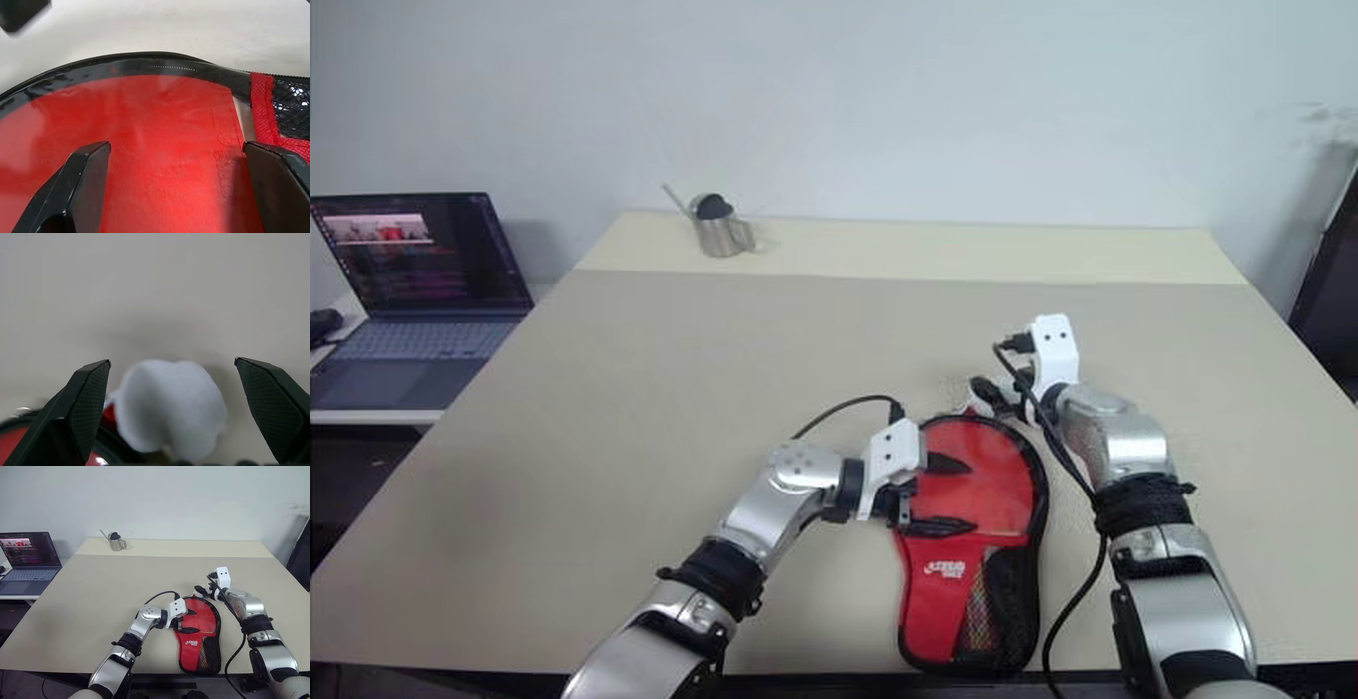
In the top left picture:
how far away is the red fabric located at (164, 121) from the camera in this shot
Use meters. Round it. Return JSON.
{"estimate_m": 0.13}
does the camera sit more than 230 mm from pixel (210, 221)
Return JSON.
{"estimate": false}
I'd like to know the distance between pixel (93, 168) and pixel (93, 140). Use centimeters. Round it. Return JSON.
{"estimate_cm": 5}
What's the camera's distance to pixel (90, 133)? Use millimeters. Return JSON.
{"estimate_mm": 129}
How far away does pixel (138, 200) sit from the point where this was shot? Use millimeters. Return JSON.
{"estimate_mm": 100}
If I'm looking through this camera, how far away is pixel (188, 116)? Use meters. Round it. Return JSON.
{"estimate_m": 0.13}
